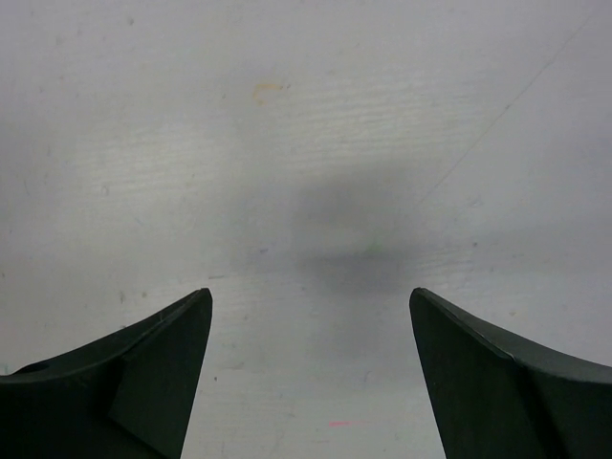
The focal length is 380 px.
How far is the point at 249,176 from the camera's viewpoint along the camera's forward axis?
0.208 m

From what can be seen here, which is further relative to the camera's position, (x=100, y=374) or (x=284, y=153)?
(x=284, y=153)

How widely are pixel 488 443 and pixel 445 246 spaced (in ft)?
0.430

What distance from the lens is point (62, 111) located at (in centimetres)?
21.2

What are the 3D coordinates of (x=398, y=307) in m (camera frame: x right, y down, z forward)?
(0.048, 0.041, 0.213)

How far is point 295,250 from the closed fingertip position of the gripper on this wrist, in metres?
0.064

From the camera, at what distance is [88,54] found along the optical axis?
20.4cm

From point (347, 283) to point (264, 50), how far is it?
133mm

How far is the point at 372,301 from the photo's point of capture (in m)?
0.214

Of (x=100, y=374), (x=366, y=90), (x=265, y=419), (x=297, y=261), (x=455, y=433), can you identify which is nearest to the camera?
(x=100, y=374)

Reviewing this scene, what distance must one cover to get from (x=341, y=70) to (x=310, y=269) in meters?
0.107

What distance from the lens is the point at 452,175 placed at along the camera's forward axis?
197 mm

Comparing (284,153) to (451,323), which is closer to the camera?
(451,323)

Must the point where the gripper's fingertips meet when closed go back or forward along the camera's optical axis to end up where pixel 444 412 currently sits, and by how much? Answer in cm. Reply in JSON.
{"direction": "back", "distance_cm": 3.9}

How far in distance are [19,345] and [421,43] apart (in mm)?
303

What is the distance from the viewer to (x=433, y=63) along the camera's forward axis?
188mm

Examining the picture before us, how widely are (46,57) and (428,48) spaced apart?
0.208 meters

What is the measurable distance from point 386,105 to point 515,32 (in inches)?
2.76

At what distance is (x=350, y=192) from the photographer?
204 millimetres

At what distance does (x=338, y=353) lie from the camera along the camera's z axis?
221 millimetres

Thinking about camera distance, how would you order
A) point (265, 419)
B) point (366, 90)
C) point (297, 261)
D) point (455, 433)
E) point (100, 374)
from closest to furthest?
point (100, 374), point (455, 433), point (366, 90), point (297, 261), point (265, 419)

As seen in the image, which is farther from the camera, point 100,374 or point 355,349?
point 355,349

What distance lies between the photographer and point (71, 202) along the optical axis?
0.725 ft

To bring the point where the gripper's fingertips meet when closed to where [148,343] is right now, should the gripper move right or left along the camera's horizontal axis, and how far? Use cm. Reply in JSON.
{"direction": "left", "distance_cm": 3.9}

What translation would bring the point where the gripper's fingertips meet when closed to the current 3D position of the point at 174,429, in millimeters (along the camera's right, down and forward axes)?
(-39, 38, -42)

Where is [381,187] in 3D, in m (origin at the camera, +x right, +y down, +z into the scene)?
(0.036, -0.026, 0.202)

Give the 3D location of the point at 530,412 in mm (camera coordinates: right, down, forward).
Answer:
(39, 32, 67)
